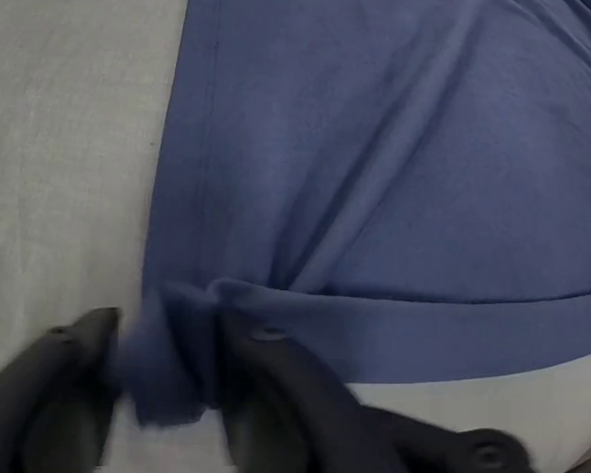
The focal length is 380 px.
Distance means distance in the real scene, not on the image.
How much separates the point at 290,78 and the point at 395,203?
0.290 ft

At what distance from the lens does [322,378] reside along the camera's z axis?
92 millimetres

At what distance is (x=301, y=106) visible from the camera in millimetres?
195

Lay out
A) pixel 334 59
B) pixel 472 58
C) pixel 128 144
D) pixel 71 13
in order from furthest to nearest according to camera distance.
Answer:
1. pixel 472 58
2. pixel 334 59
3. pixel 71 13
4. pixel 128 144

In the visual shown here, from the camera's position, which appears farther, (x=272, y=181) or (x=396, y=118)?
(x=396, y=118)

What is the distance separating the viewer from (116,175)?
13.4 centimetres

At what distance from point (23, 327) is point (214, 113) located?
131mm

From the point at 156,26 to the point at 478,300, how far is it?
0.223 meters

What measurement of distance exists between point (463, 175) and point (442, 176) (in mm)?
17

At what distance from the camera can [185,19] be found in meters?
0.183

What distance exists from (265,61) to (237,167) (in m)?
0.075

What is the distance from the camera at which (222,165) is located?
16.8cm

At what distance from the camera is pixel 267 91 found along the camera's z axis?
0.192m

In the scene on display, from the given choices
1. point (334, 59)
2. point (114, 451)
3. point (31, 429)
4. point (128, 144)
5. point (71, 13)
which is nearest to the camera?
point (31, 429)

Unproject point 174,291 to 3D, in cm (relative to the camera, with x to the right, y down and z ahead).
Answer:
(-4.3, 2.1, 13.4)

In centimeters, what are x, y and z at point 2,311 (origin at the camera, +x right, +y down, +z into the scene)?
(-9.6, 3.2, 10.3)

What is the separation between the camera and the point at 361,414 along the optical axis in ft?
0.264

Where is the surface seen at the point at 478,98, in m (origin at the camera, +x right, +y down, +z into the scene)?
(0.134, -0.085, 0.243)

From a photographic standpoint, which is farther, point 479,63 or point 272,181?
point 479,63

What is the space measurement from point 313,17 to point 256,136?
0.113 meters

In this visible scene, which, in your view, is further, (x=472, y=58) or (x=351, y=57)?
(x=472, y=58)

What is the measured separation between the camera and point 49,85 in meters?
0.140

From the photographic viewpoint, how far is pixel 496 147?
23.1 cm
